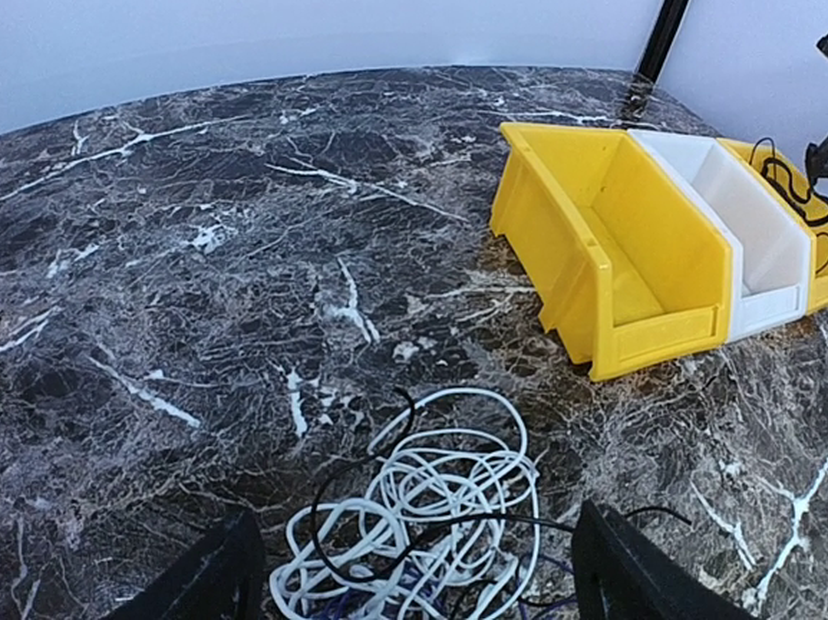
Give the horizontal offset in the image from the fingertips to the white bin @ [772, 250]. (in inches)
right by 12.0

Please say if the yellow bin @ [626, 264] is on the left or right of the tool.
right

